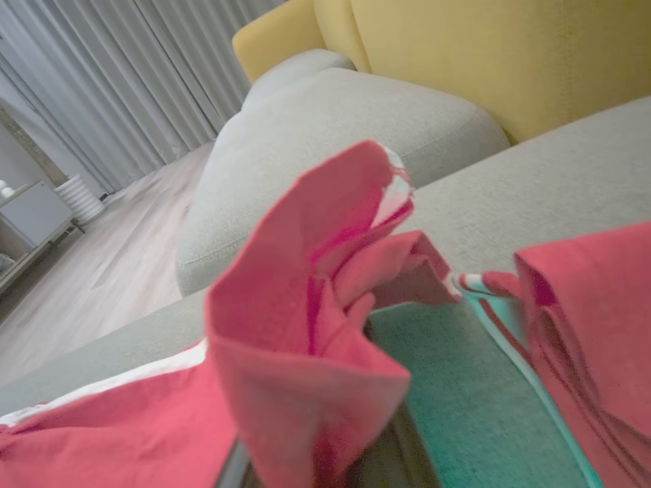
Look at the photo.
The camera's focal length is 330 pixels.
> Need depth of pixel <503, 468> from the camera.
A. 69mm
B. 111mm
B
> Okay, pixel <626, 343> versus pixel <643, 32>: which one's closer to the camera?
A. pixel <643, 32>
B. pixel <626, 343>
B
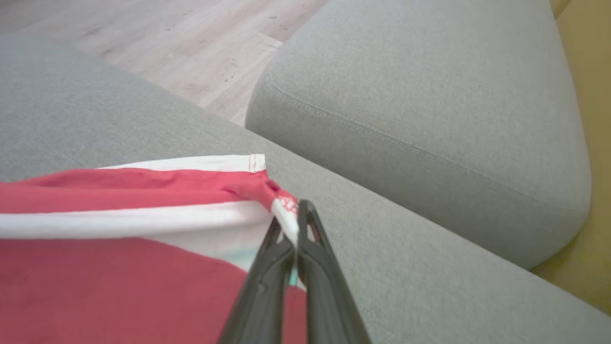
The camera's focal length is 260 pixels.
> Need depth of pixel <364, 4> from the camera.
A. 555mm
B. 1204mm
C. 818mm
A
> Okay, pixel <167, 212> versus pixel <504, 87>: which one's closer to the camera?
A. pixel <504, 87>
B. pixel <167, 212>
B
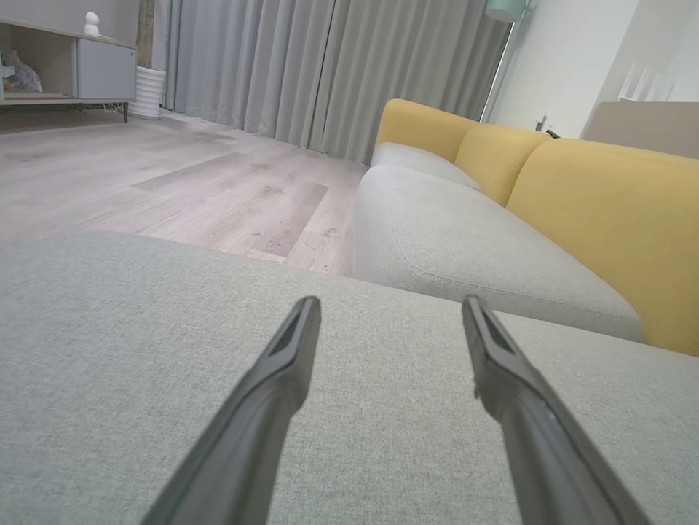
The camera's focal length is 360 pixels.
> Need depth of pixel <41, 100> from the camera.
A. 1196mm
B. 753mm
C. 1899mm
C
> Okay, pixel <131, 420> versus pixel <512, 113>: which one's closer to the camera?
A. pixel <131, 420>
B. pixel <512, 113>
A
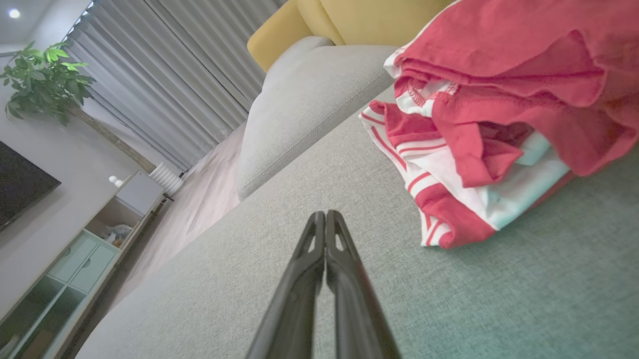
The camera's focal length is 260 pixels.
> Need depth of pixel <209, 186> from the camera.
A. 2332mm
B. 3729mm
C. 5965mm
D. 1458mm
A
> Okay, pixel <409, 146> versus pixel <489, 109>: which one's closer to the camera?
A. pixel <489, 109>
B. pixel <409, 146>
A
